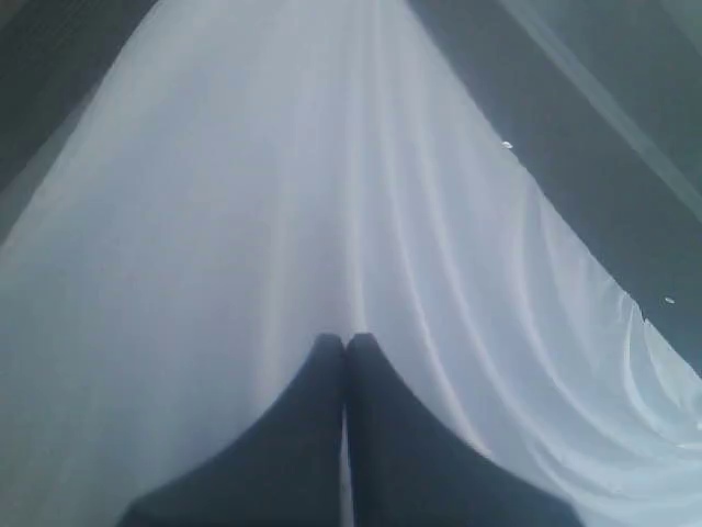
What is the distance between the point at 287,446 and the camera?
0.07 m

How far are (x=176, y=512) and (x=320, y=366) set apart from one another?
1.86 inches

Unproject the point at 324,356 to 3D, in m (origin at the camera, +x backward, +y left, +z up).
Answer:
(-0.102, 0.005, -0.022)

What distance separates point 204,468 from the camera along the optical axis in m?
0.06

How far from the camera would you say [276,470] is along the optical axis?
6.4 cm

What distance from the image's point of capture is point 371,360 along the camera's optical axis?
0.329 feet

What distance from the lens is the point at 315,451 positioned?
7.0cm

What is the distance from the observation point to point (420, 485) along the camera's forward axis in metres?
0.06

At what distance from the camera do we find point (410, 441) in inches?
2.87

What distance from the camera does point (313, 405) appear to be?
8.3cm

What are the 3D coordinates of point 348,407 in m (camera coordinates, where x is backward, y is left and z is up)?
(-0.096, 0.000, -0.030)

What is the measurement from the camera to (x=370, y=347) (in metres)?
0.11

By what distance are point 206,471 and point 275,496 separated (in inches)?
0.44

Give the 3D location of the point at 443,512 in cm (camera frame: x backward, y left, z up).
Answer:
(-5.4, -0.9, -2.7)
